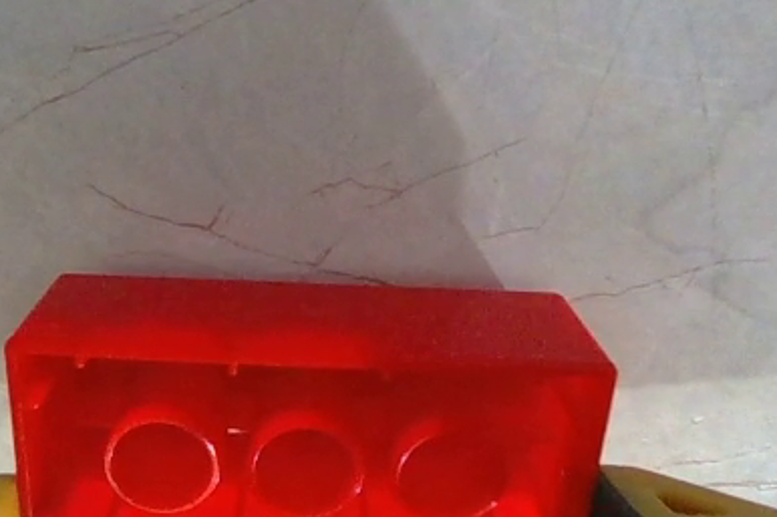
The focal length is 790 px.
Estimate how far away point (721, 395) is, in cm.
10.8
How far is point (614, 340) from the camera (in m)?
0.11
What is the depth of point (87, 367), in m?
0.09
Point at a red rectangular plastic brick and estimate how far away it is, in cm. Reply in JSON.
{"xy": [296, 437], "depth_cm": 8.7}
